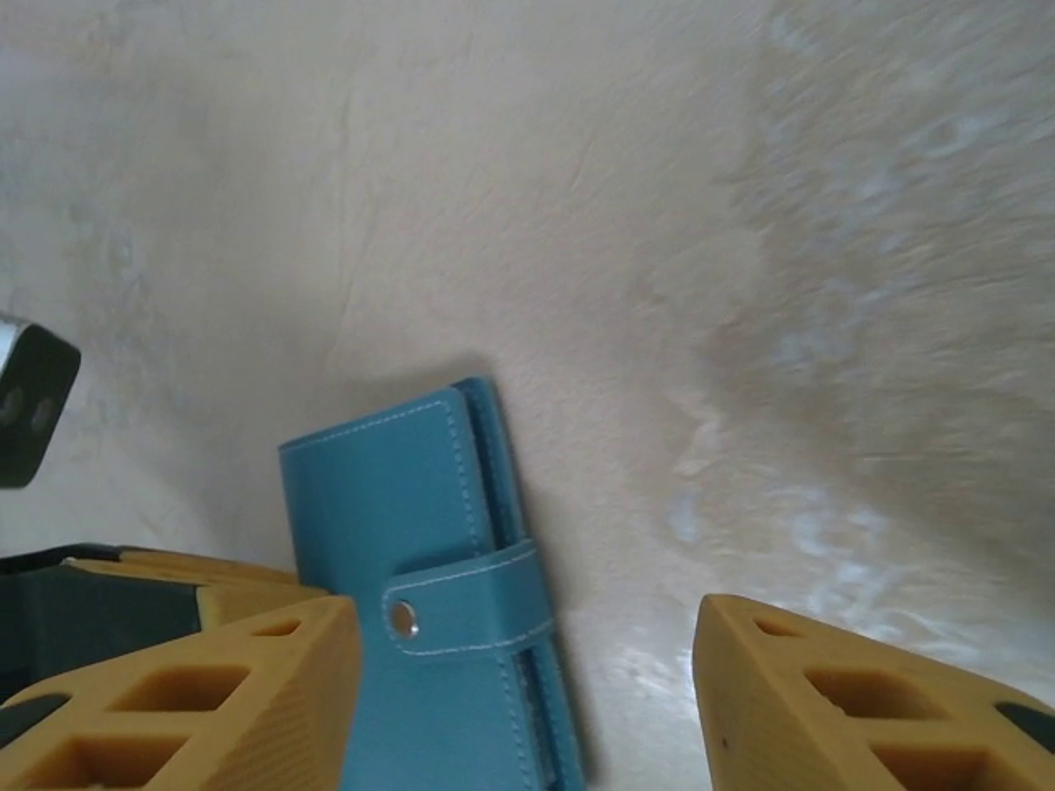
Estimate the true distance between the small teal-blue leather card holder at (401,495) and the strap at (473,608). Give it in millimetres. roughly 36 millimeters
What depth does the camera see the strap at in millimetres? roughly 146 millimeters
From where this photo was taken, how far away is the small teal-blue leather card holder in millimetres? roughly 165 millimeters
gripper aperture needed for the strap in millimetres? roughly 21 millimeters
